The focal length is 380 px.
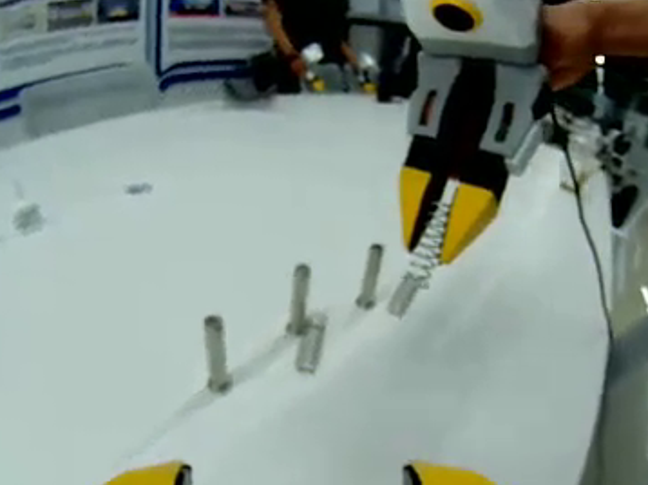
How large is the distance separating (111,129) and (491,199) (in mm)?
917

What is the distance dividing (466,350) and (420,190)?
0.516 ft

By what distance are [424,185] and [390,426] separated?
0.150 meters

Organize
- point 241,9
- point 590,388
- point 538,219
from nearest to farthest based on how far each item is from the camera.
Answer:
point 590,388 < point 538,219 < point 241,9

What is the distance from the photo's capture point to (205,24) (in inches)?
82.89

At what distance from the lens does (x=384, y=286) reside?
14.20 inches

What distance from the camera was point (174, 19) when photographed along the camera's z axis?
1.929 m

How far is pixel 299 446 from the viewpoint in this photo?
0.204 metres

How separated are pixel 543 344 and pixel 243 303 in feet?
0.920

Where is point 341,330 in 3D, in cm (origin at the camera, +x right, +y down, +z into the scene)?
(1.4, 7.0, 30.1)

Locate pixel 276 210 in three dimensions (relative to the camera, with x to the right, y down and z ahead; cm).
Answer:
(-5.9, -4.0, 47.5)

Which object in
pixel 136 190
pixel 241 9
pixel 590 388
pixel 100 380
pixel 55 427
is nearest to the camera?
pixel 55 427

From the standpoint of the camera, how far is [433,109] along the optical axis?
0.708 ft

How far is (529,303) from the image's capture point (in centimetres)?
37.0

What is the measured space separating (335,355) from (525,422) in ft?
0.511

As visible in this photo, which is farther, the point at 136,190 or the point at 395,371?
the point at 136,190

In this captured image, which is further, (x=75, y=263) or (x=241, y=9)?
(x=241, y=9)

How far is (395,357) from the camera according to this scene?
281 mm

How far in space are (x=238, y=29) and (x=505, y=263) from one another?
98.99 inches

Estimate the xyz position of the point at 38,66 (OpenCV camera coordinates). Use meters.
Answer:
(-1.426, -0.980, 1.433)

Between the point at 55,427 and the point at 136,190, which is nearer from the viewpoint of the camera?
the point at 55,427

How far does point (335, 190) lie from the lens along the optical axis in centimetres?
56.2

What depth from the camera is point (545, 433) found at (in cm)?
22.4
